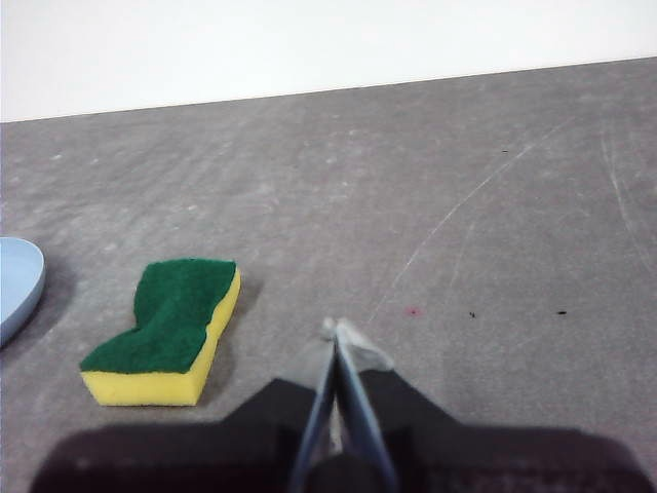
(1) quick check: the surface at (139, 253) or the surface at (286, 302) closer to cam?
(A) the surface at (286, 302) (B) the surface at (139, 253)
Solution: (A) the surface at (286, 302)
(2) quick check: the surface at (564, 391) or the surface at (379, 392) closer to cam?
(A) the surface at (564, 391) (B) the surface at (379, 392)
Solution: (B) the surface at (379, 392)
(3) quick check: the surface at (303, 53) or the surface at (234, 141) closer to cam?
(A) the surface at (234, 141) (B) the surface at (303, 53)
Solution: (A) the surface at (234, 141)
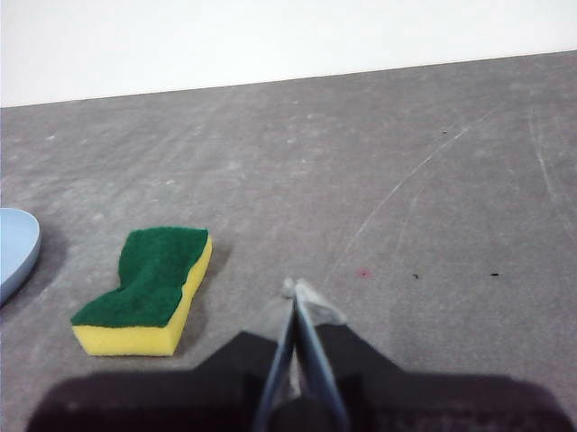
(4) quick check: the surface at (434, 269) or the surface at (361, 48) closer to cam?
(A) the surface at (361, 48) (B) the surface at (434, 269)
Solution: (B) the surface at (434, 269)
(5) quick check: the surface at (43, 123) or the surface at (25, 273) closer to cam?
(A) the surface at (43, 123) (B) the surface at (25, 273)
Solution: (B) the surface at (25, 273)
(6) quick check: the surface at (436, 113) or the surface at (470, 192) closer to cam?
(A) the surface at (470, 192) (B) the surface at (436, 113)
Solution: (A) the surface at (470, 192)
